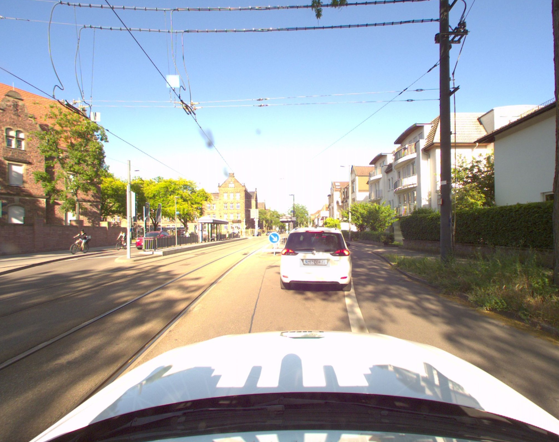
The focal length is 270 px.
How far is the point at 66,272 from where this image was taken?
11.3 meters

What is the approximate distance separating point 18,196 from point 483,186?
46.6 metres

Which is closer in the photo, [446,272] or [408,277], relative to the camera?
[446,272]

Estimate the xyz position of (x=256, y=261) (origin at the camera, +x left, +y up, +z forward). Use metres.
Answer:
(1.05, -2.00, 13.37)

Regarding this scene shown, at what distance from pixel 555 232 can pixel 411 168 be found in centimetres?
2376

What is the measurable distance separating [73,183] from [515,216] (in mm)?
39167

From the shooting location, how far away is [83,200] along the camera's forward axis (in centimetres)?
3897

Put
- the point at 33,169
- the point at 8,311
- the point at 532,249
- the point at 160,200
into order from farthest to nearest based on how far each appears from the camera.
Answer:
the point at 160,200, the point at 33,169, the point at 8,311, the point at 532,249

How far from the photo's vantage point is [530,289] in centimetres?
462

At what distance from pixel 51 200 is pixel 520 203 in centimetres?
4230

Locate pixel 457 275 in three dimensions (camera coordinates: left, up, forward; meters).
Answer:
(-4.44, -1.33, 6.30)

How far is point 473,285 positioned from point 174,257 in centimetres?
1627

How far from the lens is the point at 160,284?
8.18 metres

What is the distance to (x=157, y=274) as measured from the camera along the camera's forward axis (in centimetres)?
1026

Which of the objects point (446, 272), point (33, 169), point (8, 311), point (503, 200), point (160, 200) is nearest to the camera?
point (8, 311)

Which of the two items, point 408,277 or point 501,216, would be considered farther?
point 501,216

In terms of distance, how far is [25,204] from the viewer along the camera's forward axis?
3367cm

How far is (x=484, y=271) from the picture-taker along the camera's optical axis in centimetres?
561

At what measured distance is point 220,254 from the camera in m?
18.8

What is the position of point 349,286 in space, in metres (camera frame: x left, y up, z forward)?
(-1.71, -1.56, 6.29)

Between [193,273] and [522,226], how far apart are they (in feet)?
38.9

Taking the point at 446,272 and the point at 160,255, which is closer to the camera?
the point at 446,272

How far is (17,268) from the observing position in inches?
497
